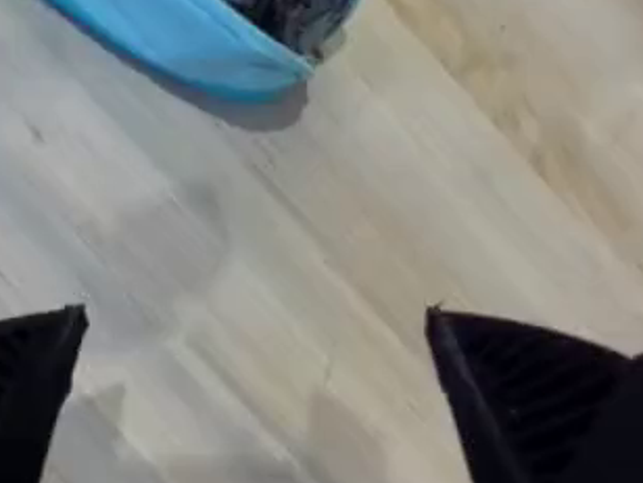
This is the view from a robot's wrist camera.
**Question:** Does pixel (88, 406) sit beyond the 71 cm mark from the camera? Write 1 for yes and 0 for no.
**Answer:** 0

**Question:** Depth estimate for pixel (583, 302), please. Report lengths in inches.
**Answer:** Approximately 18.6 in.

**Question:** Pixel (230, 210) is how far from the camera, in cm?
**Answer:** About 41.8 cm.

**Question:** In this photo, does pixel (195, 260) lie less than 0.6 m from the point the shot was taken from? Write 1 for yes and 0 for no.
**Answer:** 1

